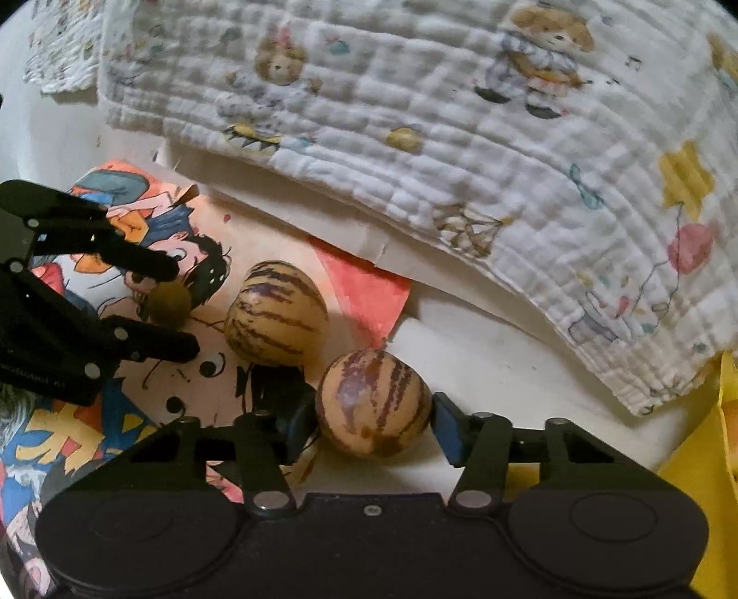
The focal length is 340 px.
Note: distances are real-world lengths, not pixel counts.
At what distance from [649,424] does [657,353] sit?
0.317 feet

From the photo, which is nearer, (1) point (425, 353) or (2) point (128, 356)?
(2) point (128, 356)

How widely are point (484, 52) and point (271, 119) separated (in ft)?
0.362

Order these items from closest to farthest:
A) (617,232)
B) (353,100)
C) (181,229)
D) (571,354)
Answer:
(617,232), (353,100), (571,354), (181,229)

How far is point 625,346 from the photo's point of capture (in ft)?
0.453

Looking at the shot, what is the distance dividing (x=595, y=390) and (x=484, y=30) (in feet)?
0.705

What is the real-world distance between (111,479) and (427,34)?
17.8 cm

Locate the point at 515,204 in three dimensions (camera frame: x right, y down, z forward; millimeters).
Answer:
(61, -49, 134)

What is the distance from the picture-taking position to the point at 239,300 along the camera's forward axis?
0.489ft

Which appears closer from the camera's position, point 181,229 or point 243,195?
point 243,195

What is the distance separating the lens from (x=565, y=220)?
0.126 meters

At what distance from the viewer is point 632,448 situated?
18.1 centimetres

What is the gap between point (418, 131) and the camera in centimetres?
13.5

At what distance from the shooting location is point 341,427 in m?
0.120

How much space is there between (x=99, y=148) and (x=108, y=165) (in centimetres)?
5.7

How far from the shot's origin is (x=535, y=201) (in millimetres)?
129

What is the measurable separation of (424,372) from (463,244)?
0.256 feet

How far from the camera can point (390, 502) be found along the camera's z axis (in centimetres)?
5.5

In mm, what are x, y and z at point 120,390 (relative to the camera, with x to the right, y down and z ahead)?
(-131, 38, 141)

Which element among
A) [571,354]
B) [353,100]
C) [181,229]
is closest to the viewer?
[353,100]

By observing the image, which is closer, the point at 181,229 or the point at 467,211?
the point at 467,211

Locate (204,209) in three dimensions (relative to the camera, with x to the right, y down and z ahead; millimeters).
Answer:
(-137, -88, 247)

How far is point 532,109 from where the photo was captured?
0.354 ft
